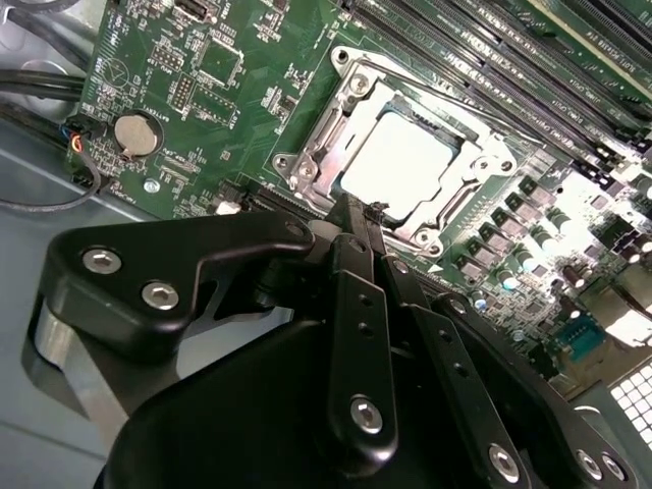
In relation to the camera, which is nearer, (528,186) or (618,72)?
(618,72)

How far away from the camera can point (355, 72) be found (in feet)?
0.566

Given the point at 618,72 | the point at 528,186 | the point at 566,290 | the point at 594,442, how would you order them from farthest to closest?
the point at 566,290, the point at 528,186, the point at 618,72, the point at 594,442

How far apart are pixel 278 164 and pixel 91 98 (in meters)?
0.092

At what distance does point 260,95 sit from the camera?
18.4 centimetres

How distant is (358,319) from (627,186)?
0.618ft

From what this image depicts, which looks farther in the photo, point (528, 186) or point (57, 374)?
point (528, 186)

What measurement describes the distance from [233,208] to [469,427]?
0.151 m

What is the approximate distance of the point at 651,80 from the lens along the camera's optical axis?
0.172m

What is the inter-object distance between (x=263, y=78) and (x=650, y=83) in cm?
16.9

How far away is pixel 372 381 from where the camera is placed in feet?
0.228

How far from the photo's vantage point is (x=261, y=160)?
0.652 feet

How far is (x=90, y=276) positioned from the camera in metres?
0.067

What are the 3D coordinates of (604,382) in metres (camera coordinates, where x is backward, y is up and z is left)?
(-0.220, -0.077, -0.154)

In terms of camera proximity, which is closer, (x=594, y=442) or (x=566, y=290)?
(x=594, y=442)

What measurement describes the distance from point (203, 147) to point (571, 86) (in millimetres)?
169

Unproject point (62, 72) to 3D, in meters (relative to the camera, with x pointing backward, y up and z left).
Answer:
(-0.196, 0.083, 0.129)

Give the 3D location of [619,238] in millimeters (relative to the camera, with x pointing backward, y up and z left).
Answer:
(-201, 2, -149)

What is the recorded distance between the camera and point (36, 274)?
15.7 cm

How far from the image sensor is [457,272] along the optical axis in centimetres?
22.7

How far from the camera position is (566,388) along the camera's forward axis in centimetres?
23.3

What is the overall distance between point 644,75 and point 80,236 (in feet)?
0.717

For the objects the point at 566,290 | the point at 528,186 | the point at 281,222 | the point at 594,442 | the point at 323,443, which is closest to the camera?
the point at 323,443
